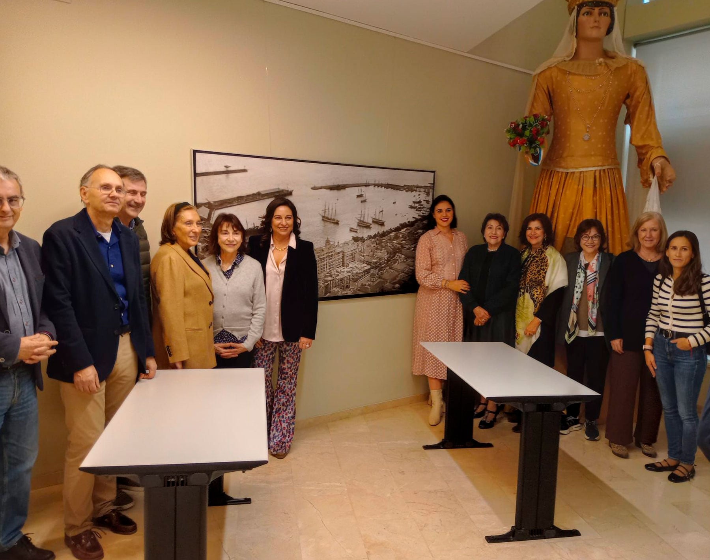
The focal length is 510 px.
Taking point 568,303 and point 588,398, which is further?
point 568,303

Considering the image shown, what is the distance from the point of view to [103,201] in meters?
1.98

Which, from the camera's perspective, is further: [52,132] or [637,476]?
[637,476]

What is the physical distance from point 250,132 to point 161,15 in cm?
73

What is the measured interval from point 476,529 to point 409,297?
5.97 ft

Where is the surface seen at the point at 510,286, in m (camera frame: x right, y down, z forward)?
(1.04, 0.04, 3.42)

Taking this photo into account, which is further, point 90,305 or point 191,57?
point 191,57

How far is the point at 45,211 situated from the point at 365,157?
196 centimetres

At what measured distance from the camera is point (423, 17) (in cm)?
337

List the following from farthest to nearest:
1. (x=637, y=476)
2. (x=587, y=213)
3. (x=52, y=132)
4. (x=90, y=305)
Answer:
(x=587, y=213) > (x=637, y=476) > (x=52, y=132) > (x=90, y=305)

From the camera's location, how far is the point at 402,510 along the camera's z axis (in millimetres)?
2510

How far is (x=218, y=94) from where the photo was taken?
9.40 feet

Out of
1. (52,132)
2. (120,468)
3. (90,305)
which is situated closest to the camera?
(120,468)

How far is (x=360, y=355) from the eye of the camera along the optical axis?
12.0 feet

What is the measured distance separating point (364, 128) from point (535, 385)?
207 cm

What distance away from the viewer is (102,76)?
8.27 ft

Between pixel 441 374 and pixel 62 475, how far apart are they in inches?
93.9

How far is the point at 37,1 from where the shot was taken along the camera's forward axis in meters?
2.34

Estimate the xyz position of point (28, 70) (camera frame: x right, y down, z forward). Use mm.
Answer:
(-1510, -969, 2348)

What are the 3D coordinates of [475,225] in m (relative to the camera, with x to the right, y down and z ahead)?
(0.98, -0.45, 4.14)

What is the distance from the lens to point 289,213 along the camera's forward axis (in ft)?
9.49

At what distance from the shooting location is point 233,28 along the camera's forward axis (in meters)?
2.88

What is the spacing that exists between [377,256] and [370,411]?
115 cm
